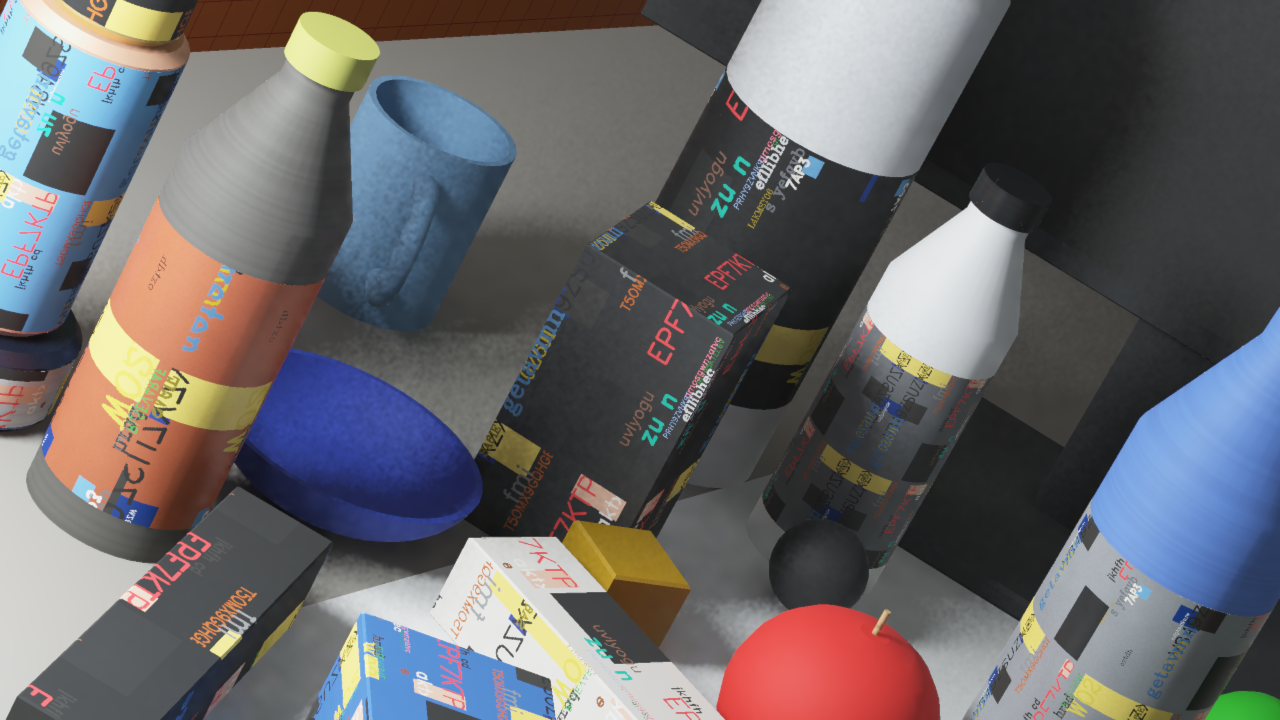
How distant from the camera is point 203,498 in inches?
66.17

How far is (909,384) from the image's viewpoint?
1866mm

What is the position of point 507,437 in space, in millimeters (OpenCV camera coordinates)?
(-50, 29, 1803)

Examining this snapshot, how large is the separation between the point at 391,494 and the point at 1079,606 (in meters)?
0.275

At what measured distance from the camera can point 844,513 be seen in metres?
1.891

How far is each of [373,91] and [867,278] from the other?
0.370 metres

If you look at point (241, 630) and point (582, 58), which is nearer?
point (241, 630)

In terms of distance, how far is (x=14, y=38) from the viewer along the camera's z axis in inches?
65.24

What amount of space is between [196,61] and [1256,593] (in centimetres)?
60.6

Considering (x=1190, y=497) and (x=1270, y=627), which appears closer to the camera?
(x=1190, y=497)

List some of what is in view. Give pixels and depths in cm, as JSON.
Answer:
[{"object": "ball", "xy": [818, 565], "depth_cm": 185.6}, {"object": "bottle", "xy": [908, 375], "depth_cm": 186.5}]

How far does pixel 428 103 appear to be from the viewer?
195.3cm

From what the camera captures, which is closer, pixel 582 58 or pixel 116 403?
pixel 116 403

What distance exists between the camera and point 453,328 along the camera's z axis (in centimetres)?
196.2

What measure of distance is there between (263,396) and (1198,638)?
1.125ft

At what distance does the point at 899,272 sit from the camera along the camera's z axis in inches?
73.56

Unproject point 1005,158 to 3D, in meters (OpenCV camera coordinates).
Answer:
(0.154, -0.085, 1.998)

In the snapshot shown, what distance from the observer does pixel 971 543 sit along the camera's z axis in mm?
1987
